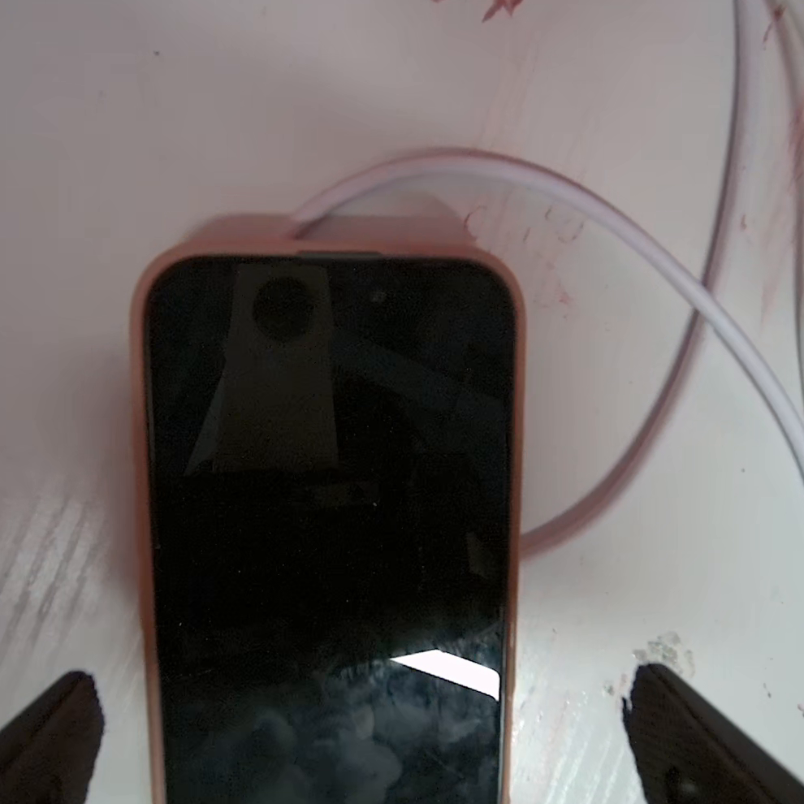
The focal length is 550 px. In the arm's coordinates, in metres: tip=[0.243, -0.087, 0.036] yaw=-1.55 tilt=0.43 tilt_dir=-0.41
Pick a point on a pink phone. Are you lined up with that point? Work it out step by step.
Pink phone: at (323, 531)
Going straight down, the gripper lands at: (348, 638)
Gap right in the picture ≈ -0.006 m
Gap up in the picture ≈ 0.021 m
Picture right, in the arm's axes = (cos(yaw), sin(yaw)) = (cos(-1.55), sin(-1.55)) = (0.021, -1.000)
Picture up, in the arm's axes = (-sin(yaw), cos(yaw)) = (1.000, 0.021)
Move = gap right × picture right + gap up × picture up = -0.006 × (0.021, -1.000) + 0.021 × (1.000, 0.021) = (0.021, 0.006) m
Goal = tip + move = (0.243, -0.087) + (0.021, 0.006) = (0.264, -0.081) m
Distance to move = √(0.021² + 0.006²) = 0.022 m
Lined up (within 0.02 m)? 0.022 ≥ 0.02, so no
